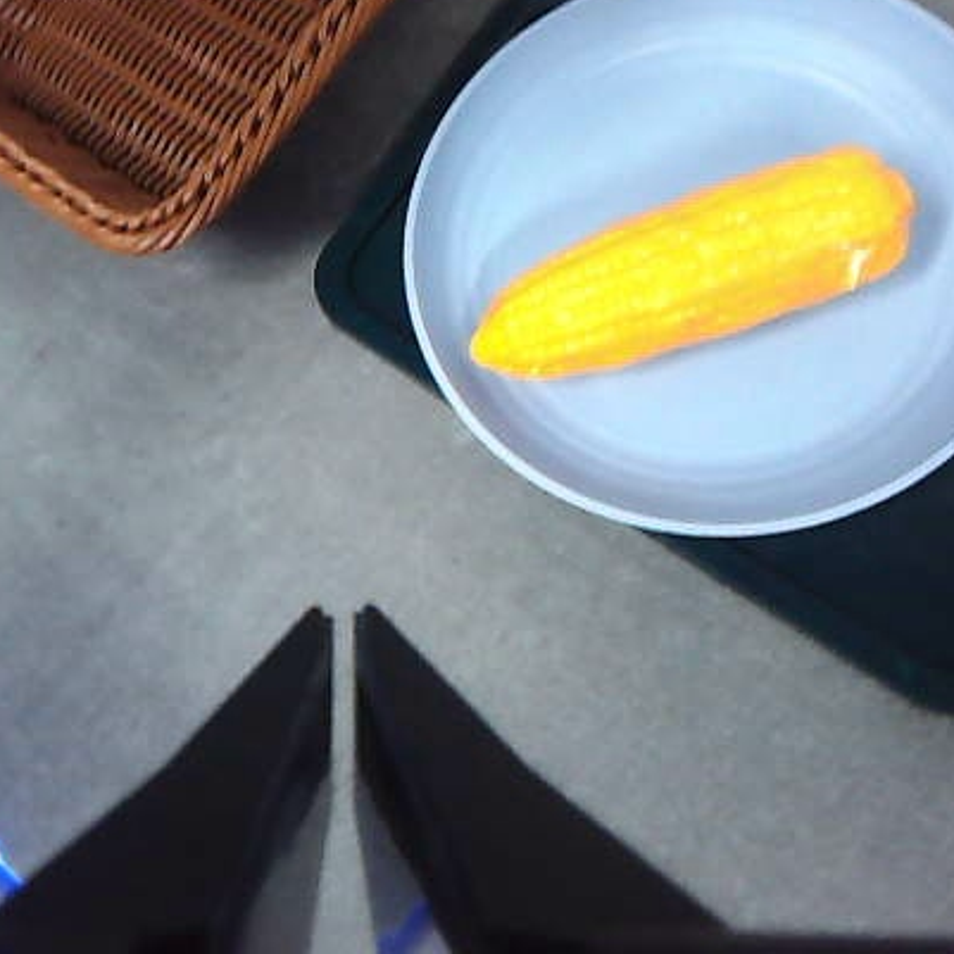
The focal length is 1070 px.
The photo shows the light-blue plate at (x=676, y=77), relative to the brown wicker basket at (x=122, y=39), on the right.
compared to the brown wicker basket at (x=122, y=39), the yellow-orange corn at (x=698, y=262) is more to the right in this shot.
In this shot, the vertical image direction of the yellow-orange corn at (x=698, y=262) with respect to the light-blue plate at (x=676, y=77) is down.
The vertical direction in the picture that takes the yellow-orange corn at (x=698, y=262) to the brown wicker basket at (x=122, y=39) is up.
